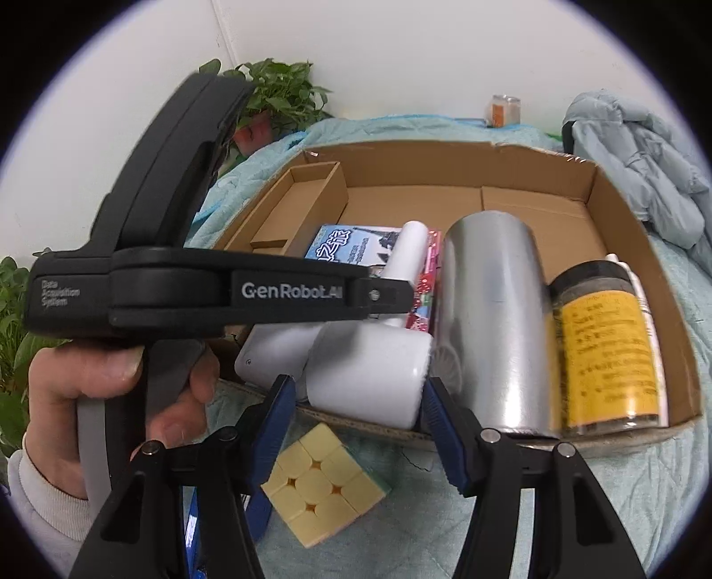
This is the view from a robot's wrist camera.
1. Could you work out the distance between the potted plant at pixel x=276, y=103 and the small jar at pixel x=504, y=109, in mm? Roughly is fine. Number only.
627
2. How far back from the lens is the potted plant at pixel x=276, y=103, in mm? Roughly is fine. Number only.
576
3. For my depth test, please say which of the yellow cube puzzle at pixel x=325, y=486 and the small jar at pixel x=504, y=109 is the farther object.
small jar
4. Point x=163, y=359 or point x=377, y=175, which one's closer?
point x=163, y=359
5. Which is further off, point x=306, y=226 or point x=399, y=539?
point x=306, y=226
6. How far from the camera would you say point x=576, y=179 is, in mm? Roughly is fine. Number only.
259
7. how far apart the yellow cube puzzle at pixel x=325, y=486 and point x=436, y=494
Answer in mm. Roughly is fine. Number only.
82
